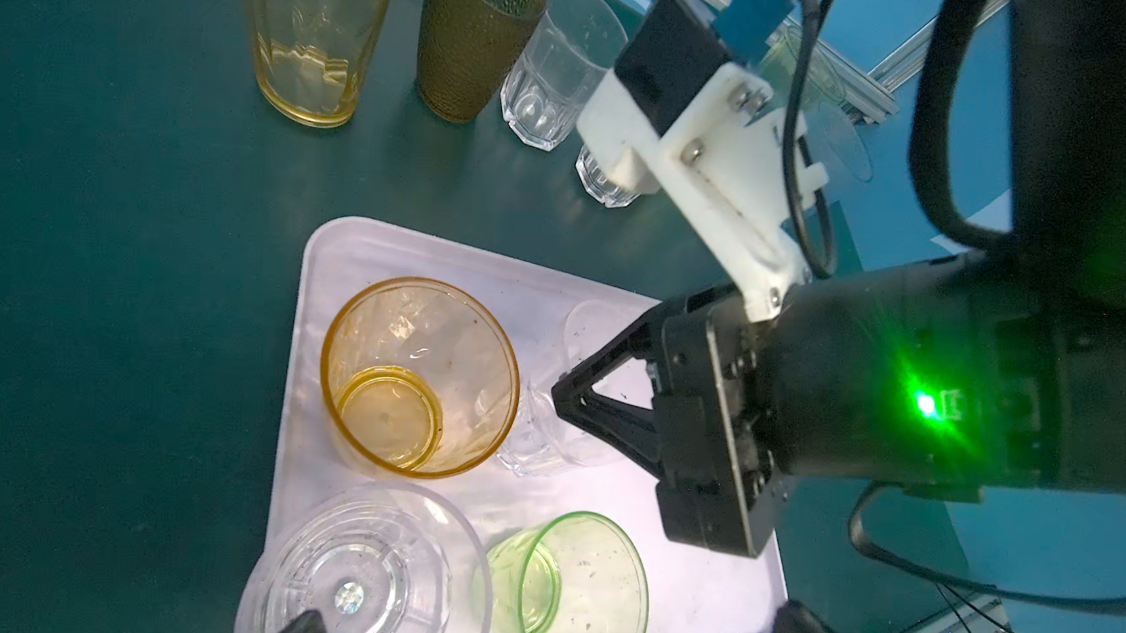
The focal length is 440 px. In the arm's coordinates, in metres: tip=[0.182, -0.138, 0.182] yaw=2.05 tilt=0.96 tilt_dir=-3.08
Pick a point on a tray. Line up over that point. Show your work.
Tray: at (717, 595)
Where the gripper would land: (382, 588)
Offset right in the image ~ 0.248 m
Offset up in the image ~ -0.013 m
Image right, in the arm's axes = (cos(yaw), sin(yaw)) = (cos(2.05), sin(2.05)) = (-0.461, 0.887)
Image up, in the arm's axes = (-sin(yaw), cos(yaw)) = (-0.887, -0.461)
Move = offset right * image right + offset up * image up = 0.248 * (-0.461, 0.887) + (-0.013) * (-0.887, -0.461) = (-0.103, 0.226) m
Target = tip + move = (0.182, -0.138) + (-0.103, 0.226) = (0.079, 0.088) m
Distance to move = sqrt((-0.103)**2 + 0.226**2) = 0.248 m
Lined up before the move (within 0.02 m)? 0.248 >= 0.02, so no
